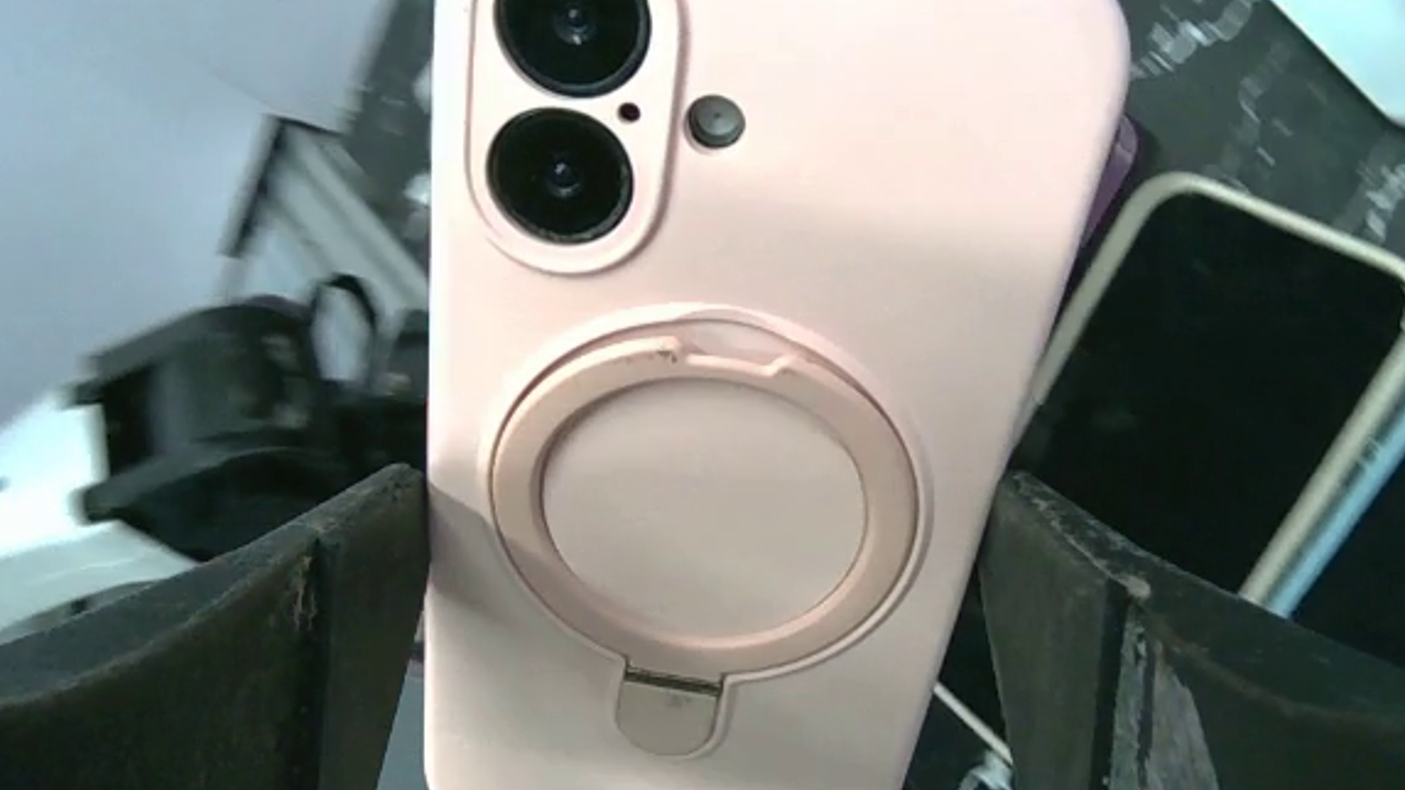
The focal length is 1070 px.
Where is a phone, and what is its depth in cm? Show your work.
Position in the image: (761, 197)
Endpoints: (433, 326), (1017, 428)
Size in pixels = sqrt((1017 - 433)**2 + (428 - 326)**2) = 593 px
Physical size ~ 7.1 cm
Depth = focal length * physical size / size in pixels = 1070 * 7.1 / 593 = 12.8 cm
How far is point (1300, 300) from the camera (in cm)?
24.2
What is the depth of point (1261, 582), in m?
0.24
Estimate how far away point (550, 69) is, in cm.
11.4
